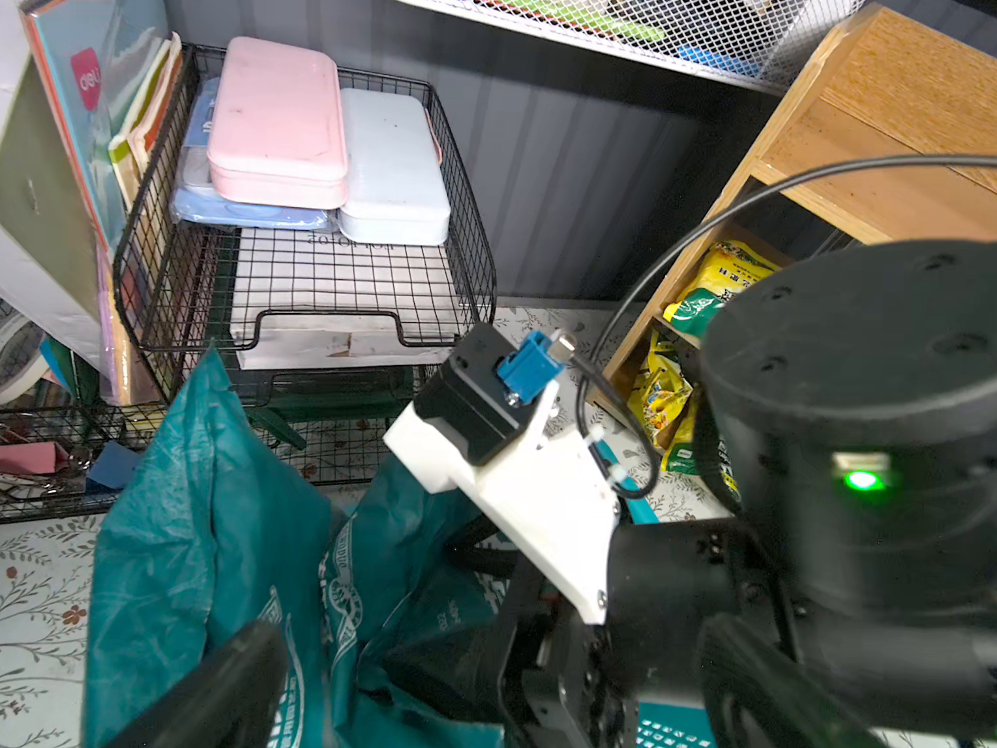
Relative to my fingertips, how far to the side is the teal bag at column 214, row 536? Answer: left 4.4 inches
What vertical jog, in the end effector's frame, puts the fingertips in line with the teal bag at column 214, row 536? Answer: down 1.7 inches
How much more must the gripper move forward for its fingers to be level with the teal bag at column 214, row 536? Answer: 2.9 inches
